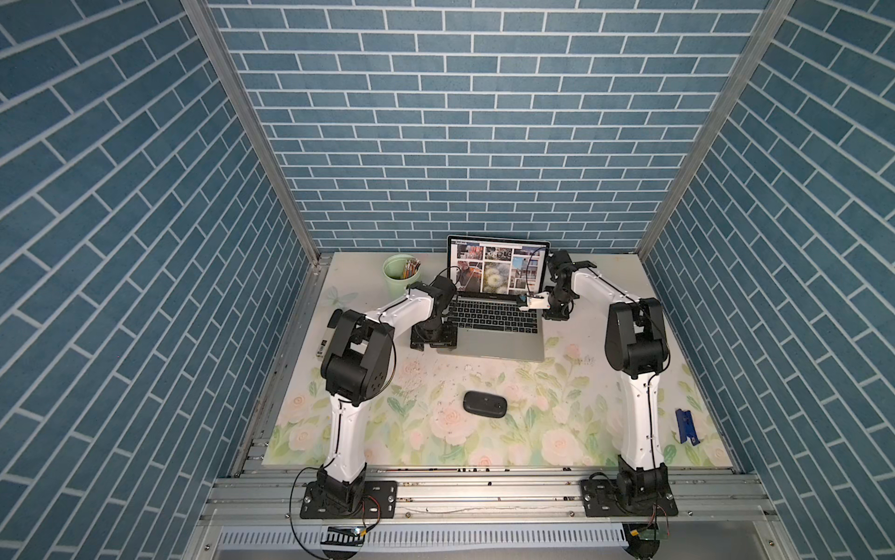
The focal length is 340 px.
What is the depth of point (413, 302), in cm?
68.4
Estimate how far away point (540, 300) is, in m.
0.970
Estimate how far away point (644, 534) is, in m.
0.724
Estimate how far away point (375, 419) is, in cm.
86.6
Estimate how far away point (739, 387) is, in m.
0.834
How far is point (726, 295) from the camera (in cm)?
86.9
